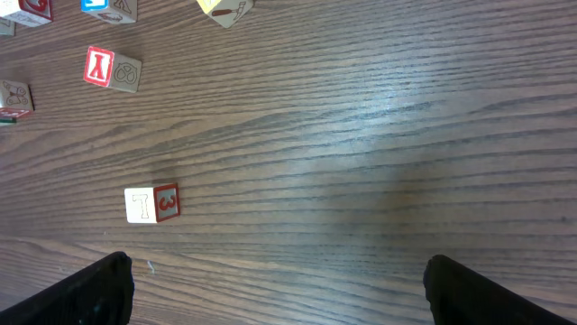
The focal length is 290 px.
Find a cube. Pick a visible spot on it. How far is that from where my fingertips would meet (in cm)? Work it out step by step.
Where the fingertips would meet: at (285, 268), depth ≈ 9.5 cm
Cube: at (153, 202), depth ≈ 23.4 cm
Forward = object depth - fingertip depth = 23.4 - 9.5 = 13.9 cm
Right of the fingertips ≈ -10.6 cm
Down from the fingertips ≈ -0.2 cm
Distance = √(forward² + right² + down²) = √(13.9² + (-10.6)² + (-0.2)²) = 17.5 cm
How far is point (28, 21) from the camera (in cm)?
29.5
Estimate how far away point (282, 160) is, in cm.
22.9
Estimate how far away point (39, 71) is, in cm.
31.4
